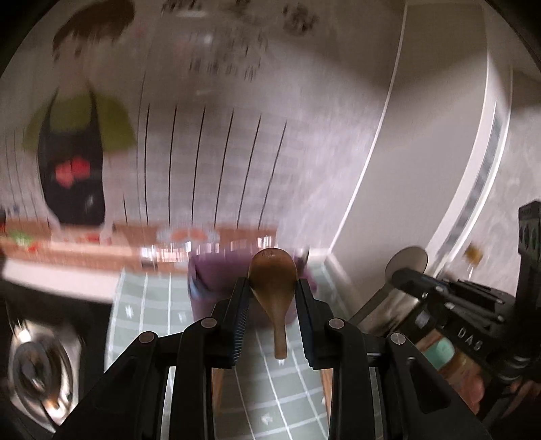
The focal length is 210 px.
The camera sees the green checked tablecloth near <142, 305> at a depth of 29.8 cm.
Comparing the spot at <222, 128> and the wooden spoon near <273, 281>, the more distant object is the spot at <222, 128>.
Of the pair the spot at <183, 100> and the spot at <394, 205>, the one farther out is the spot at <394, 205>.
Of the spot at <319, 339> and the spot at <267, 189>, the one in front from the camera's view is the spot at <319, 339>.
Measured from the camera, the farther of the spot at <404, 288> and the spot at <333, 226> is the spot at <333, 226>.
